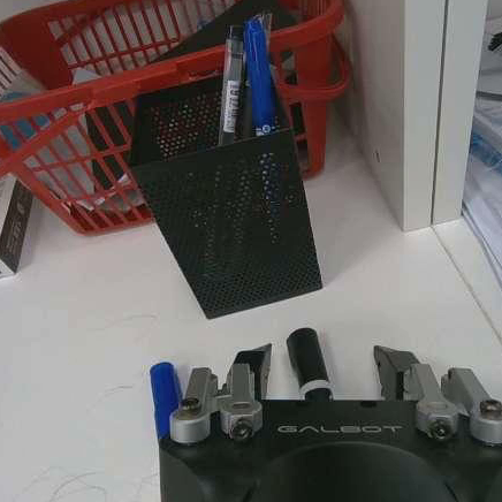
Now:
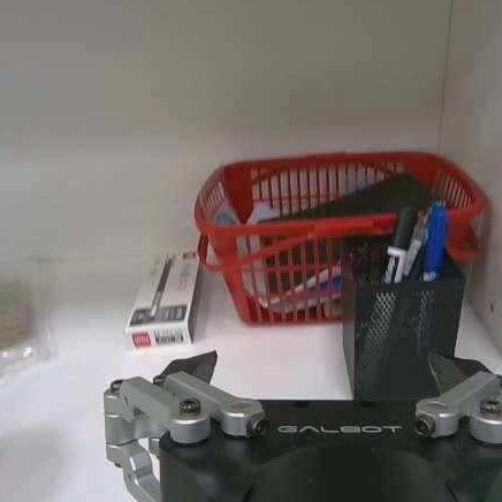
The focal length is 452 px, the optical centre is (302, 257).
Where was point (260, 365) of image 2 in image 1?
[97, 286]
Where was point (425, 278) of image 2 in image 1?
[258, 132]
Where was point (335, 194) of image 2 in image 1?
[176, 37]
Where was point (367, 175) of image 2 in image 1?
[212, 2]
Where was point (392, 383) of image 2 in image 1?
[243, 285]
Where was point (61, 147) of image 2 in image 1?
out of view
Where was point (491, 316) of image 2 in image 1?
[378, 168]
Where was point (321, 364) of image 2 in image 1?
[172, 270]
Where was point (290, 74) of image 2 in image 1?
out of view
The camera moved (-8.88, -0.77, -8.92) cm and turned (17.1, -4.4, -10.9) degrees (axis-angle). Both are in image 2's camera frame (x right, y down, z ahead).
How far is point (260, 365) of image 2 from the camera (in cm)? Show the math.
Match in image 1: (97, 286)
Lens distortion: small
Corrected for the turn = (97, 286) rotated by (-17.1, 4.4, 10.9) degrees = (113, 386)
Parallax in x = 113 - 260 = -147 px
Pixels from centre = 113 - 302 = -189 px
Depth = (focal length * move right - pixels from centre * move ahead) / parallax = (452 * (-8.88) - (-189) * (-8.92)) / (-147) = (-4013.76 - 1685.88) / (-147) = -5699.64 / (-147) = 38.8 cm
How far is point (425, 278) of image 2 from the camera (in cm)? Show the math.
Match in image 1: (258, 132)
Lens distortion: small
Corrected for the turn = (258, 132) rotated by (-17.1, 4.4, 10.9) degrees = (305, 267)
Parallax in x = 305 - 425 = -120 px
Pixels from centre = 305 - 302 = 3 px
Depth = (focal length * move right - pixels from centre * move ahead) / parallax = (452 * (-8.88) - 3 * (-8.92)) / (-120) = (-4013.76 - (-26.76)) / (-120) = -3987 / (-120) = 33.2 cm
